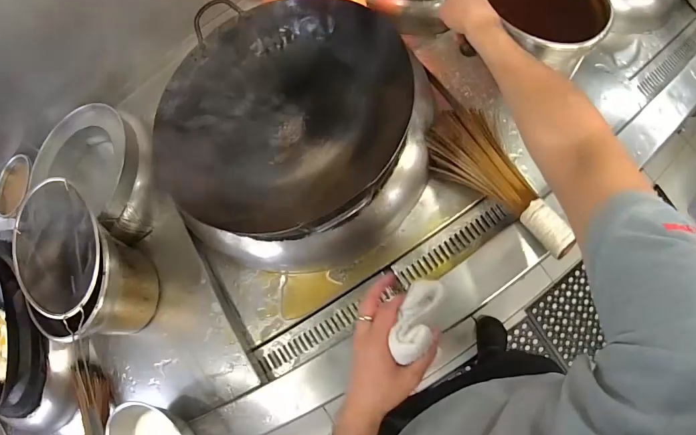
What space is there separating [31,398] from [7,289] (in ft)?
0.858

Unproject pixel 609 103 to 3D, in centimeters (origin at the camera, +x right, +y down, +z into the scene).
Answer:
(51.2, -20.7, 65.8)

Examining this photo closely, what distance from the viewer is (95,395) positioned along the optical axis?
0.663 meters

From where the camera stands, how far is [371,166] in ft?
1.890

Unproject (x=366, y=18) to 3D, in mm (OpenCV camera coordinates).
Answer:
(32, -325, 616)

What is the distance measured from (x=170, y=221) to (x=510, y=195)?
0.658 m

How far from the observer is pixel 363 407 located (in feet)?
1.293

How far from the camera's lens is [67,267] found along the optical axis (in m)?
0.594

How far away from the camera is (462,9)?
44.7 cm

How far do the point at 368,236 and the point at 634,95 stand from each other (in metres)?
0.616

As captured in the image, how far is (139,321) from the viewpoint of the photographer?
69.3 cm

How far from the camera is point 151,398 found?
26.80 inches

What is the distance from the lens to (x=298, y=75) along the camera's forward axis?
70.1 centimetres

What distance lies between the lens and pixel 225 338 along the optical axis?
694 mm

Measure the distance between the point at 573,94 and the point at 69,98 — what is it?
1.023 meters

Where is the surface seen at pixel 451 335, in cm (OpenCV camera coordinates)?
(36.6, 42.2, 138.4)
